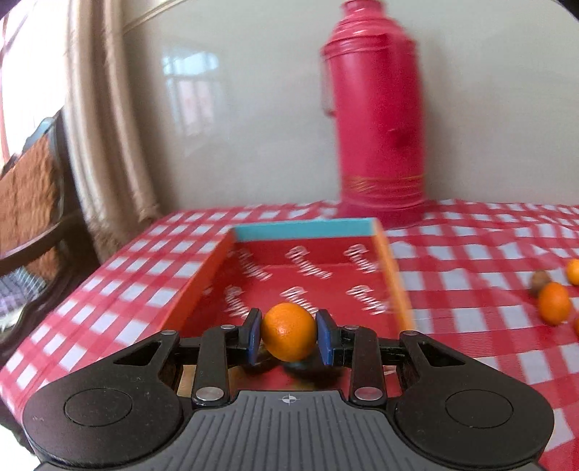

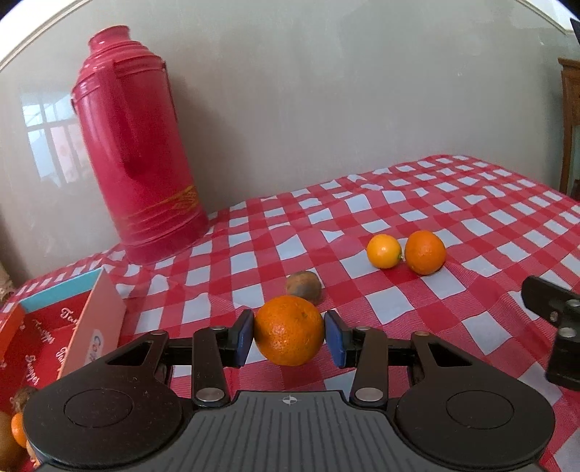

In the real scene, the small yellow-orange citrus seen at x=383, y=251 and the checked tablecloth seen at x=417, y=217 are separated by eleven centimetres, point to point.
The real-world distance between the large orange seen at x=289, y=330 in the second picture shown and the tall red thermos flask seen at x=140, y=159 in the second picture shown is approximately twenty-nine centimetres.
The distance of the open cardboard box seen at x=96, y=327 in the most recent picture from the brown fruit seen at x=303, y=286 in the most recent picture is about nineteen centimetres.
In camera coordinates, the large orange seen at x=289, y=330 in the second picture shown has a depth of thirteen centimetres.
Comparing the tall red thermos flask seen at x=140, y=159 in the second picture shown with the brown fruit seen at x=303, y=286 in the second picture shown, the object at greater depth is the tall red thermos flask.
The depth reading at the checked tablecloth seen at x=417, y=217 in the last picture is thirty-one centimetres.
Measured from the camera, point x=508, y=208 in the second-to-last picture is thirty-nine centimetres away.
